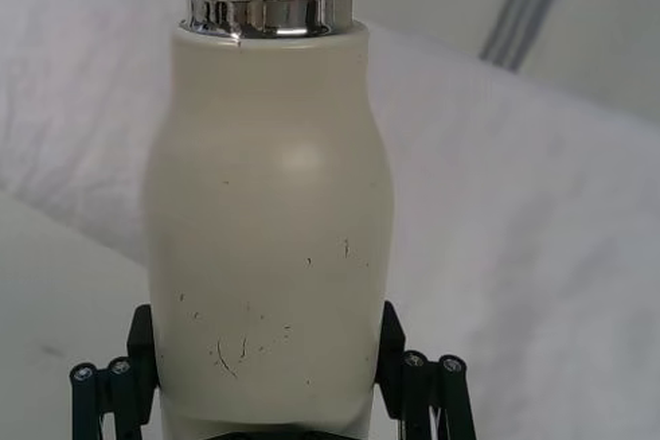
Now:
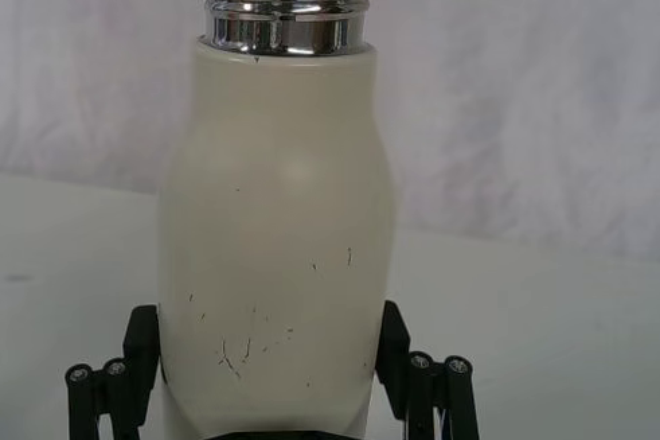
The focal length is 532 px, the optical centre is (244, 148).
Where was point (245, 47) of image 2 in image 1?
moved
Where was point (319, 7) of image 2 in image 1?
moved
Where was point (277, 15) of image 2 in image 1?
moved
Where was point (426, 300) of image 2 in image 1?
out of view
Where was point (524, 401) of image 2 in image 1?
out of view
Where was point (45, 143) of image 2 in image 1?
[93, 196]
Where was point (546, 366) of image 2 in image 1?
out of view
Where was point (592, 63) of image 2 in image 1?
[634, 313]
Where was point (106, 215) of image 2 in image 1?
[138, 302]
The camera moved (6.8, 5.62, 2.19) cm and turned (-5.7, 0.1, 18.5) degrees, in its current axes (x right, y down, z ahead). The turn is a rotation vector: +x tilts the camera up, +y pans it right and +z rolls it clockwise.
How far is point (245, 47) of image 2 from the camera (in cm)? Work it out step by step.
In image 1: it moved, so can't triangulate
Depth by eye ≈ 12.0 cm
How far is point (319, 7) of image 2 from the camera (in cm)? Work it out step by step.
In image 1: it moved, so can't triangulate
Depth by eye ≈ 12.1 cm
